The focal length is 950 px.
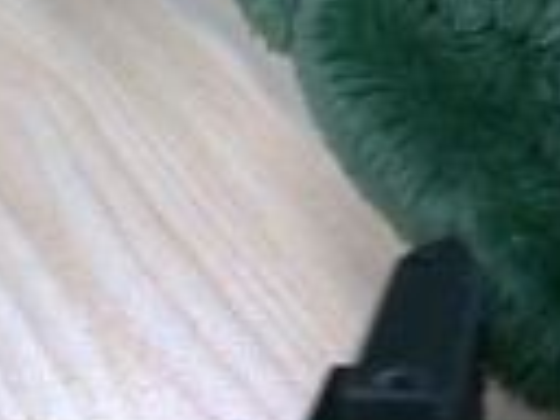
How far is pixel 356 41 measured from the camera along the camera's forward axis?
112 mm

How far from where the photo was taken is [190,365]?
5.40 inches

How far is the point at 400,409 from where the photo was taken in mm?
70

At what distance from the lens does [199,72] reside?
0.162 metres

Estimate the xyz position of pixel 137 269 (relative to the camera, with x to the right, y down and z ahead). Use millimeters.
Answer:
(-19, 9, 148)

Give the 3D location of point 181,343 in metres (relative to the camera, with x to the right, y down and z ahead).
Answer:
(-0.013, 0.019, 0.139)

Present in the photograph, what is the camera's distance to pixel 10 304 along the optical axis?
155 millimetres

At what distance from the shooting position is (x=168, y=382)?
13.7 centimetres

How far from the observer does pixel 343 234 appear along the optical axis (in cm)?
13.7

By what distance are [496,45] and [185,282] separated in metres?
0.059

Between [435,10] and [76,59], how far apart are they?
0.256 feet

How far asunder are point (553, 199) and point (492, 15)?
1.15 inches

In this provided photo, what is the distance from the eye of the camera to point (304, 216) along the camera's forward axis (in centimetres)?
14.1

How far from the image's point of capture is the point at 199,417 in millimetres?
133

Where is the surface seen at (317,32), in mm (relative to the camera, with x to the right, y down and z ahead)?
(5, -21, 116)
